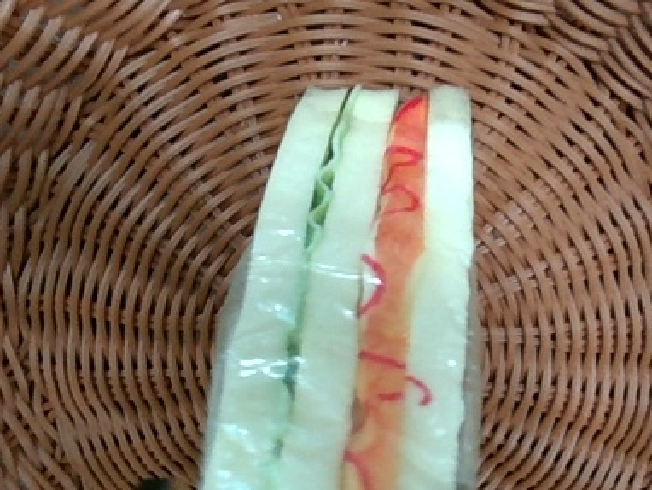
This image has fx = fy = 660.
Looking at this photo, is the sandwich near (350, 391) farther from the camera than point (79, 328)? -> no
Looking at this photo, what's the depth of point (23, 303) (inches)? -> The depth is 8.7 in.
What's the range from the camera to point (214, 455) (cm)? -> Roughly 12.7 cm.
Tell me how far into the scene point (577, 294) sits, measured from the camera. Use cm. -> Close to 20.4 cm.
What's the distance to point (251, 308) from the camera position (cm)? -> I'd estimate 14.4 cm.
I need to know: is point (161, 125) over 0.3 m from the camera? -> no
